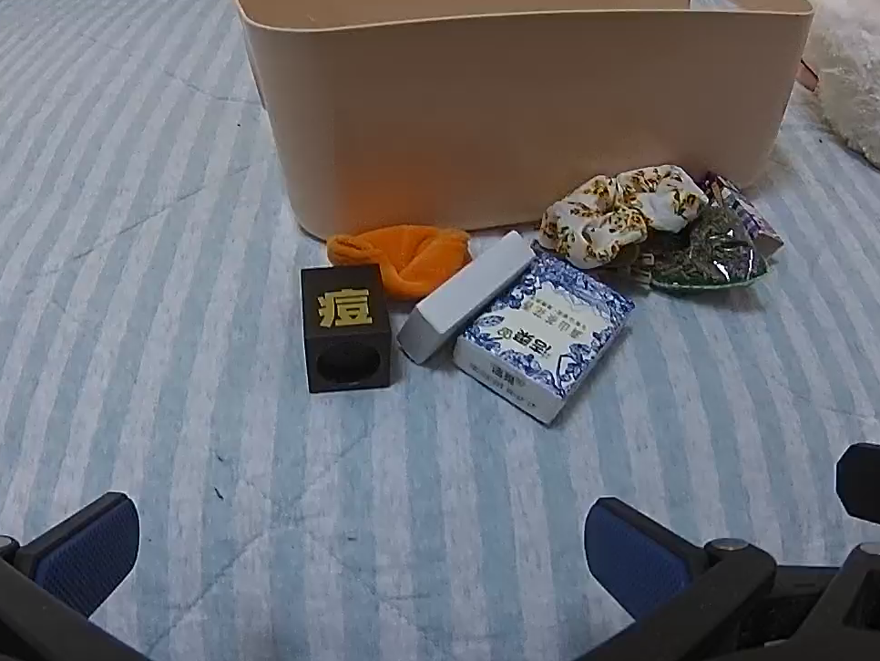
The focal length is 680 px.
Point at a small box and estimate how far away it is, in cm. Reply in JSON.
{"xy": [345, 313], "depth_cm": 25.3}
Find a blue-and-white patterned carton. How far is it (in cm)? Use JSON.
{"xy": [533, 345], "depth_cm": 24.7}
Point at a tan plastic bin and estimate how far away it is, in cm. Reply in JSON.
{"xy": [452, 74], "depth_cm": 25.4}
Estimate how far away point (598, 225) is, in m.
0.275
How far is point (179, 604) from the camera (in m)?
0.207
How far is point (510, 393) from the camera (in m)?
0.251
